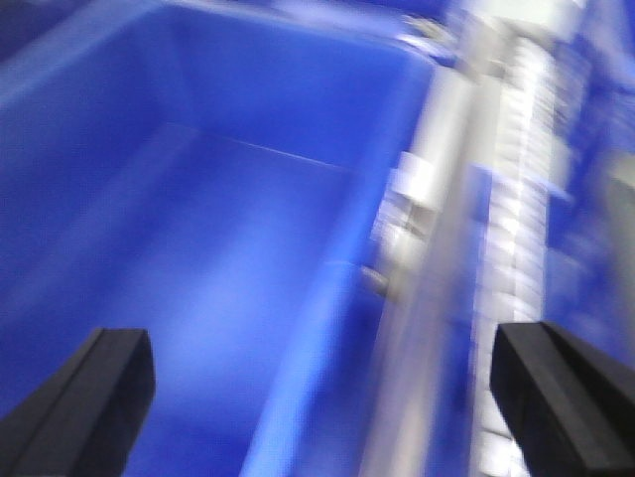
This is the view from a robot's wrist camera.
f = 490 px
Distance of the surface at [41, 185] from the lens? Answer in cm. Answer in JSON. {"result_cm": 42.3}
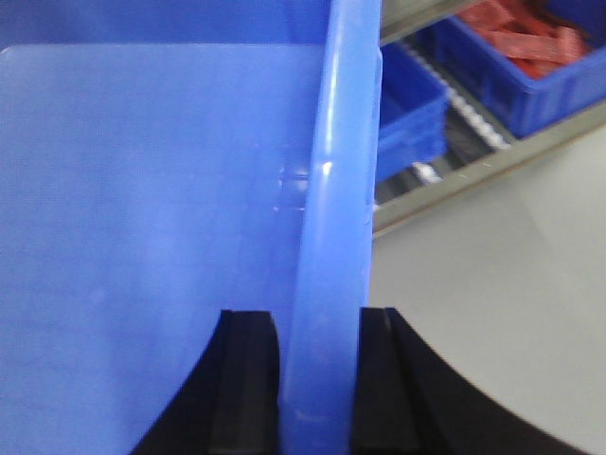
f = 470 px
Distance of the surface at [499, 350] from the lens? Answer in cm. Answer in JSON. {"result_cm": 104.1}
